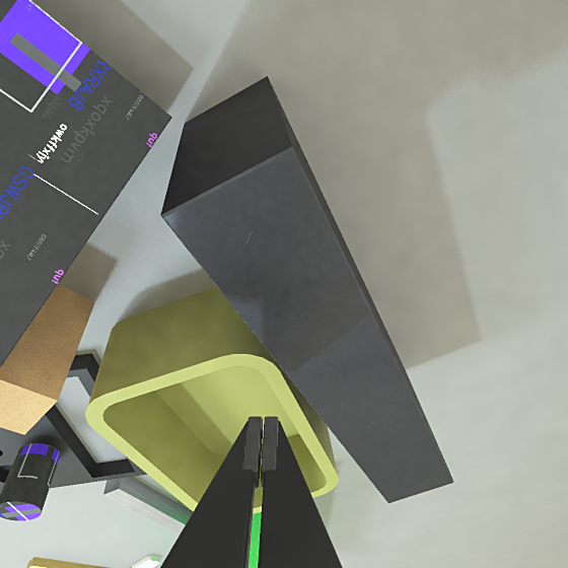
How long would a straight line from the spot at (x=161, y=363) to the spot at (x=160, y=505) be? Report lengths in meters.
0.256 m
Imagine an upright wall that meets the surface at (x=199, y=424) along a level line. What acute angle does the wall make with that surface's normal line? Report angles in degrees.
0 degrees
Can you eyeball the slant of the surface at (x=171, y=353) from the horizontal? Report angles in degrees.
90 degrees
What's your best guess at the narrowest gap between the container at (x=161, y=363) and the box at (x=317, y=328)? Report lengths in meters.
0.015 m
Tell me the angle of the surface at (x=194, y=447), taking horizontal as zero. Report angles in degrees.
90 degrees
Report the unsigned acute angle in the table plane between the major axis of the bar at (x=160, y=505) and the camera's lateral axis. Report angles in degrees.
63 degrees
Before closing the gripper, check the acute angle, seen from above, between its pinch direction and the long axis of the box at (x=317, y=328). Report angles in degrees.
65 degrees
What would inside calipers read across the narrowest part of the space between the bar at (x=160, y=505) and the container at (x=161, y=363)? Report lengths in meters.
0.081 m
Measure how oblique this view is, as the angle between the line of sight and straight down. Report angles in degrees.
39 degrees
